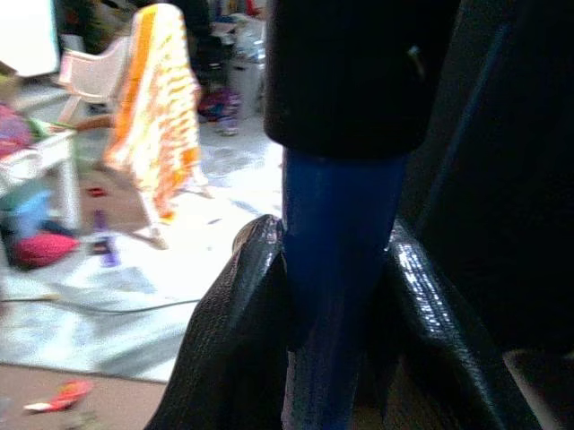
Q1. What's the depth to the blue broom handle at 336,270? Report lengths in cm. Format: JSON
A1. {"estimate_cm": 6.4}

Q2. What's the depth to pixel 232,286? Report lengths in cm. Format: JSON
A2. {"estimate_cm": 6.4}

Q3. What's the depth to pixel 367,311? Report lengths in cm. Format: JSON
A3. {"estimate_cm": 7.2}

Q4. What's the depth to pixel 35,382? Report lengths in cm. Format: JSON
A4. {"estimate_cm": 89.3}

Q5. What's the depth to pixel 74,382? Report lengths in cm. Format: JSON
A5. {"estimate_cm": 90.7}

Q6. What's the depth to pixel 162,240? Report lengths in cm. Format: JSON
A6. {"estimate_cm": 142.8}

Q7. Work out how far pixel 342,371 is from the camera's viewpoint. Report lengths in cm. Format: JSON
A7. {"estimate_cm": 8.3}

Q8. i need the depth for pixel 300,223
Report lengths in cm. Format: JSON
A8. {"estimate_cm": 6.2}

